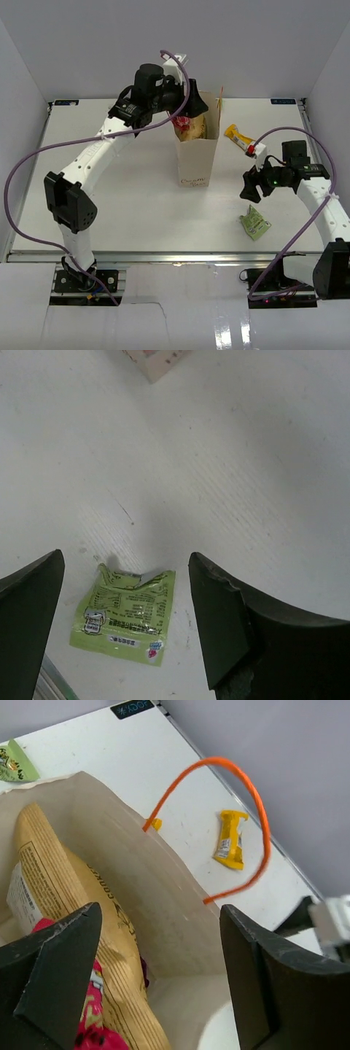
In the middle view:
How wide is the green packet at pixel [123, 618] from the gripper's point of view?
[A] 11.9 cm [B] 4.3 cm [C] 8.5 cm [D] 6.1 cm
C
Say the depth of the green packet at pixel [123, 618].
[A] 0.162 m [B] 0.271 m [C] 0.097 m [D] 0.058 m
B
